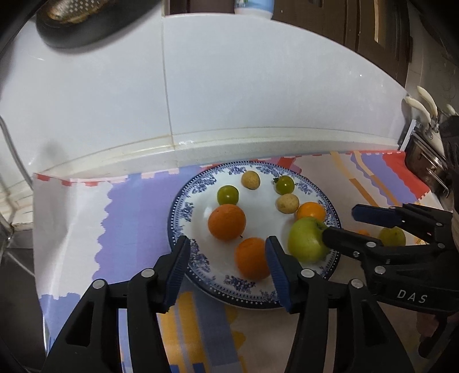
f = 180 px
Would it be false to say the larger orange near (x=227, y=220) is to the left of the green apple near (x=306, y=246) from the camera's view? No.
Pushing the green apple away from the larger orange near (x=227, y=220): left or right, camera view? Right.
